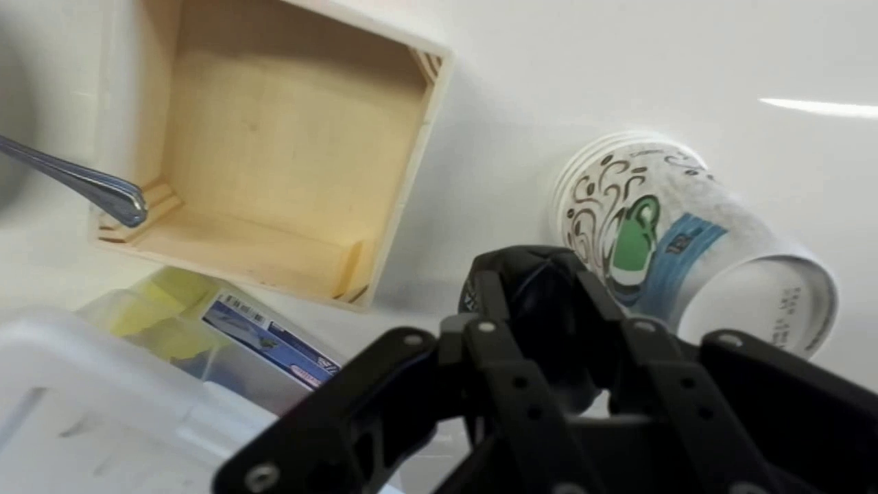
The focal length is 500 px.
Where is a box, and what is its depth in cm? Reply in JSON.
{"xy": [272, 95], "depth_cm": 26.5}
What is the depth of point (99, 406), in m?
0.191
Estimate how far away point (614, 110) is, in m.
0.281
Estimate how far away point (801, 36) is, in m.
0.269
